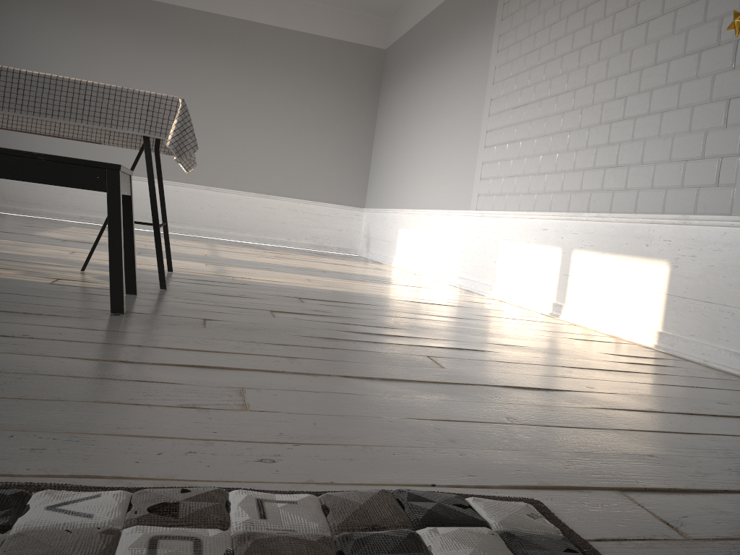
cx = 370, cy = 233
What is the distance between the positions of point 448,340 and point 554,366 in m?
0.40

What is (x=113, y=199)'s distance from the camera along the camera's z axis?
1973 mm

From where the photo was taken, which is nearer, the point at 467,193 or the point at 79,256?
the point at 79,256

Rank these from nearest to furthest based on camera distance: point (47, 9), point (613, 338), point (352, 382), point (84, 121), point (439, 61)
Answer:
point (352, 382) → point (84, 121) → point (613, 338) → point (439, 61) → point (47, 9)

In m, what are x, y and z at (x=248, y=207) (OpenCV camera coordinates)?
(-1.46, -0.32, 7.71)

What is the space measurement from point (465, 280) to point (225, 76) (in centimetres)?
428

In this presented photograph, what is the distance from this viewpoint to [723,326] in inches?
98.8

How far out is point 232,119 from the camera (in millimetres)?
7618

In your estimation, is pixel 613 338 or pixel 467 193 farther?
pixel 467 193

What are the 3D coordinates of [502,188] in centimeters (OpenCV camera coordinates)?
(92, -31, 442)

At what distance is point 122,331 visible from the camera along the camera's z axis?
1723 millimetres

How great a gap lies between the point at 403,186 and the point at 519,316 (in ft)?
11.2

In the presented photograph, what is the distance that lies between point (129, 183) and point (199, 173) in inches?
212

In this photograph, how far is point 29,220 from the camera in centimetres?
619

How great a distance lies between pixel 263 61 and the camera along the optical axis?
768cm

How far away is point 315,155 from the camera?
25.9 feet

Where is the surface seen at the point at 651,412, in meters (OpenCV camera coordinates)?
(0.70, 0.45, 1.59)

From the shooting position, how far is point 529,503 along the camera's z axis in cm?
89

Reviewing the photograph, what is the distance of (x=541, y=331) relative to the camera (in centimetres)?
290

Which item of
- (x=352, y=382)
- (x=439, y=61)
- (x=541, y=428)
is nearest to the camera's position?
(x=541, y=428)

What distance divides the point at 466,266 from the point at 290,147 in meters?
3.62

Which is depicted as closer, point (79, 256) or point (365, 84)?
point (79, 256)

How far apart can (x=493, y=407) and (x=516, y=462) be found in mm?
361
